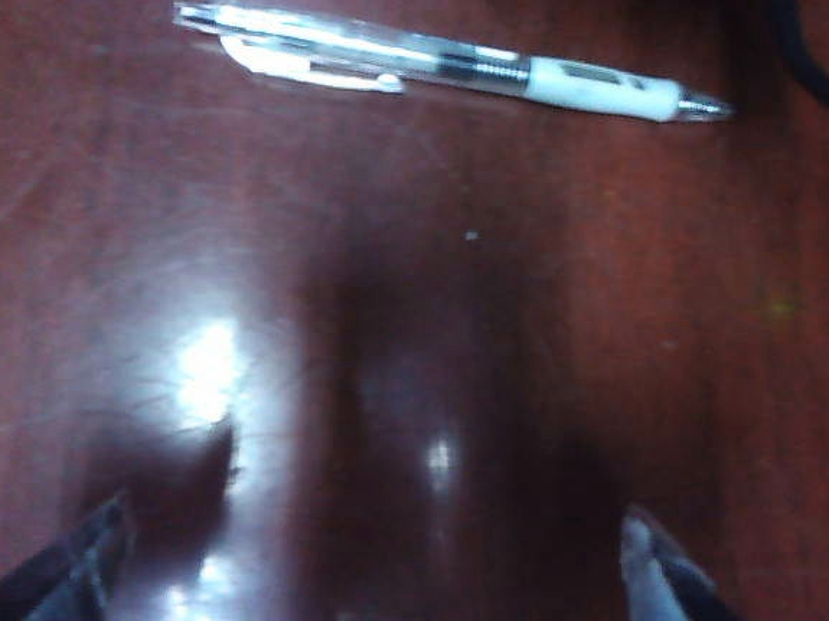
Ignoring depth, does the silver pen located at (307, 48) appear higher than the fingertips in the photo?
Yes.
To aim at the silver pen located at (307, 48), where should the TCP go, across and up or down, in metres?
That's 0.024 m to the left and 0.050 m up.
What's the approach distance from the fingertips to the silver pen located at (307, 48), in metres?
0.104 m in the pointing direction.
